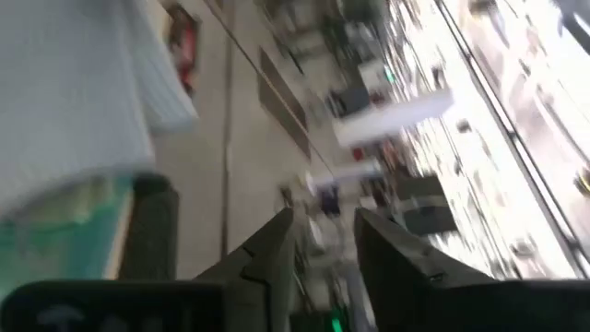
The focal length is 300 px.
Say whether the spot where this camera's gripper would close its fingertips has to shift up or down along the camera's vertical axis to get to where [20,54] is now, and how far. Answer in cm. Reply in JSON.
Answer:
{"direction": "up", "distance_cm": 10.2}

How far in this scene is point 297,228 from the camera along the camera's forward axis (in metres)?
3.008

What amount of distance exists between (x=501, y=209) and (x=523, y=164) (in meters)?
0.530

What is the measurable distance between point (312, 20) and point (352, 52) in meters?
0.710

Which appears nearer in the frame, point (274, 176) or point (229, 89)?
point (229, 89)

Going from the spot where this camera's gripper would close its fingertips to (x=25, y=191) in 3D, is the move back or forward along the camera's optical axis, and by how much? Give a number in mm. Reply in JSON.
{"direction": "forward", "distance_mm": 100}

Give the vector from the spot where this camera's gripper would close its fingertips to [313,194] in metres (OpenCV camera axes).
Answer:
(0.199, 0.320, 3.652)

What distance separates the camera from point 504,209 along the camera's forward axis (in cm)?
322.4

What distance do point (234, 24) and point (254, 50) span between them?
0.394m

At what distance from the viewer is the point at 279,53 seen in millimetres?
4158

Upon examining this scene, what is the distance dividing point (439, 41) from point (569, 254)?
274.1 centimetres

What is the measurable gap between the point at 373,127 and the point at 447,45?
4.453 ft

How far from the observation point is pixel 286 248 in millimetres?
91

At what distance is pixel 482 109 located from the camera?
3457 millimetres

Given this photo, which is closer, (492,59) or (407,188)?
(407,188)

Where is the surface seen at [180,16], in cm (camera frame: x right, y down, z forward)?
(-53.7, -69.3, 136.2)

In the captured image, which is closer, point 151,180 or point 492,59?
point 151,180

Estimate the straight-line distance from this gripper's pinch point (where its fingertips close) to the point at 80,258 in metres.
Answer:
0.202

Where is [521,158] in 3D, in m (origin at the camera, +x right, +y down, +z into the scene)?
(2.376, -0.095, 3.138)

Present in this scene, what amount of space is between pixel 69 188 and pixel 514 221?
387.6cm

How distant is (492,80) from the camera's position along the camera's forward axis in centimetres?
339.4

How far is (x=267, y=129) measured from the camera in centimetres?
308.4

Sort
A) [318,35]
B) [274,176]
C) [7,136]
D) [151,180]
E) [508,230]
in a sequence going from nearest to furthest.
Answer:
[7,136]
[151,180]
[274,176]
[508,230]
[318,35]

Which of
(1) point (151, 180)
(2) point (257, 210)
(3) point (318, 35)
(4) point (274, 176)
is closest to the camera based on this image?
(1) point (151, 180)

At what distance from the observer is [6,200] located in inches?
7.84

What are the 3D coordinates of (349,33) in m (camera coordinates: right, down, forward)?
(0.740, -1.873, 4.182)

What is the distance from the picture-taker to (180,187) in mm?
1685
